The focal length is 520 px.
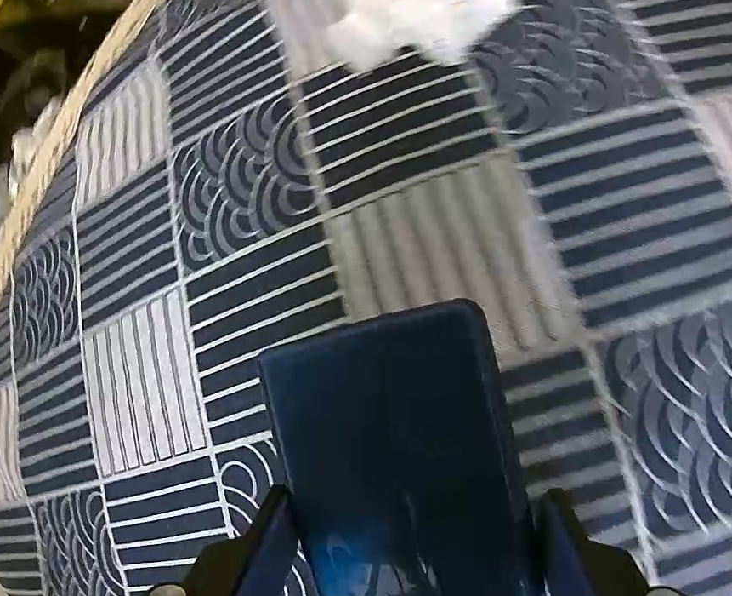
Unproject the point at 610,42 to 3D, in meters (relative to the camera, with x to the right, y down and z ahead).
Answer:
(0.097, -0.110, 0.182)

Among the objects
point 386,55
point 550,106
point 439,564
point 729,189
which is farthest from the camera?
point 386,55

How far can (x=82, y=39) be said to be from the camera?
43.3 cm

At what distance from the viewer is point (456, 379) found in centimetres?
10.6

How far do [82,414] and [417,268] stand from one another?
18.2 cm

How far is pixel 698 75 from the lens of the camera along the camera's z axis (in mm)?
166

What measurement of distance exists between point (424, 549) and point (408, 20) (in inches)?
7.44

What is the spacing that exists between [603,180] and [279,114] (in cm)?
14.3

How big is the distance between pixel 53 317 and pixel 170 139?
0.117 meters

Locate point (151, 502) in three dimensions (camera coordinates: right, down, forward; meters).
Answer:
(-0.097, 0.087, 0.206)

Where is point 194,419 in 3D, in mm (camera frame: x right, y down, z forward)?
(-73, 49, 207)

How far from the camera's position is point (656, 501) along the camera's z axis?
13.9 cm

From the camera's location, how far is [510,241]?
0.178m

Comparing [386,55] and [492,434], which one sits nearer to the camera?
[492,434]

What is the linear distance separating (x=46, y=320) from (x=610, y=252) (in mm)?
285

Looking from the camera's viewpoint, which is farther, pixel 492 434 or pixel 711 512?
pixel 711 512

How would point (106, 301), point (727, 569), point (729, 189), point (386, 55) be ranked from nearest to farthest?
point (727, 569) → point (729, 189) → point (386, 55) → point (106, 301)

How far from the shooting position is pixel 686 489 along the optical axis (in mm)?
136

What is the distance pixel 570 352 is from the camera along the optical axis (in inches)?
6.34

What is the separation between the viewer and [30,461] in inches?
9.64

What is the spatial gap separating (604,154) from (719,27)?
0.307 ft

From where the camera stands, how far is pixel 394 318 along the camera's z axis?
0.364ft

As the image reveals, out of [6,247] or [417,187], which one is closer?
[417,187]
